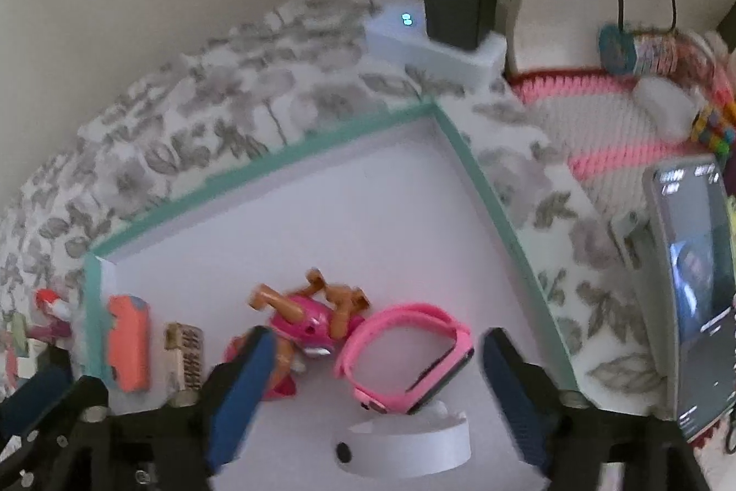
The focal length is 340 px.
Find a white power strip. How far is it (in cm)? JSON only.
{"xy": [435, 60], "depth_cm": 23.6}
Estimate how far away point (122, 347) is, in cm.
17.6
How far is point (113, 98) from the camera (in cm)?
36.1
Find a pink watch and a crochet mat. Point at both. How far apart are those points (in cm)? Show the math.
Pink watch: pixel (397, 317), depth ≈ 17.0 cm
Crochet mat: pixel (616, 115), depth ≈ 22.8 cm
Offset across the image ≈ 24.9 cm
Depth offset = 22.8 - 17.0 = 5.8 cm
Distance = √(offset across the image² + depth offset²) = √(24.9² + 5.8²) = 25.6 cm
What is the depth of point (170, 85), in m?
0.317
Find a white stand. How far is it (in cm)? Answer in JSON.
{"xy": [408, 448], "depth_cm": 11.5}
